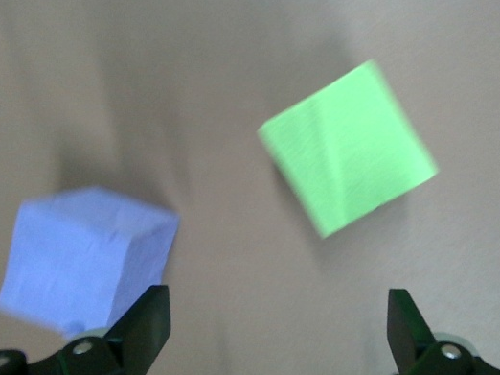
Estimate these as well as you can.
Which direction, right or left, gets the purple block at pixel x=90, y=246 over to the green block at pixel x=348, y=149? right
in the photo, does the green block at pixel x=348, y=149 have to go down or up to get to the purple block at pixel x=90, y=246? down
Is it true that advancing the gripper 0.88in would make its fingertips overshoot the green block at pixel x=348, y=149? Answer yes or no. yes
